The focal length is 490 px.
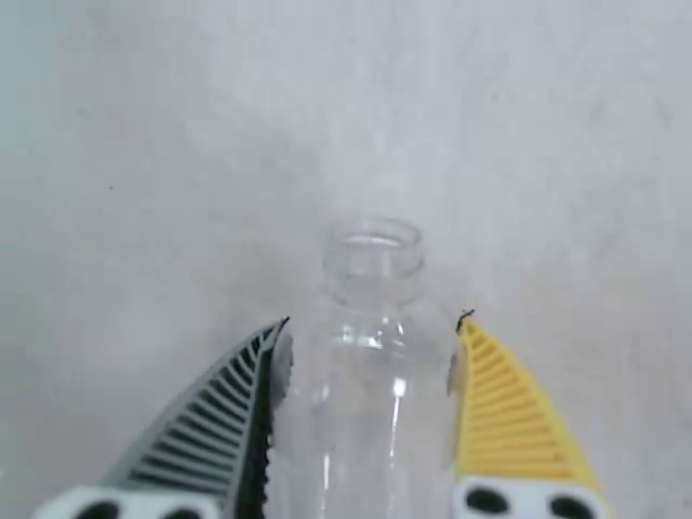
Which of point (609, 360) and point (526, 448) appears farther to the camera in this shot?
point (609, 360)

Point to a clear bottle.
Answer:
(373, 270)

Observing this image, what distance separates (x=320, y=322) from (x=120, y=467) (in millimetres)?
69

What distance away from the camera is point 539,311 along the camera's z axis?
141 mm

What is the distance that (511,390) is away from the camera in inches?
4.24

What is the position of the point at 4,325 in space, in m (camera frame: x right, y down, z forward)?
(-0.113, 0.022, 0.161)

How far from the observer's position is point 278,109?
5.63 inches

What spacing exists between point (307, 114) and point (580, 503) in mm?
115

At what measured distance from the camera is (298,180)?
14.5 cm

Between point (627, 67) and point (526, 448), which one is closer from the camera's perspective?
point (526, 448)

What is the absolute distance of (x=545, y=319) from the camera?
0.141 metres

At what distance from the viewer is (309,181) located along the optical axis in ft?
0.474

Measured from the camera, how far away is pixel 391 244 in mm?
144

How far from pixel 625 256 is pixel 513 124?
0.048 metres

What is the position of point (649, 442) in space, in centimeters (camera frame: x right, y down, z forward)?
(8.7, 5.2, 14.1)

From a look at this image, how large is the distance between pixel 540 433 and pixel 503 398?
1.1 cm

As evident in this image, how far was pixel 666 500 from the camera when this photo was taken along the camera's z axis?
0.139 m

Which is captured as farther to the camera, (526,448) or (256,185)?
(256,185)
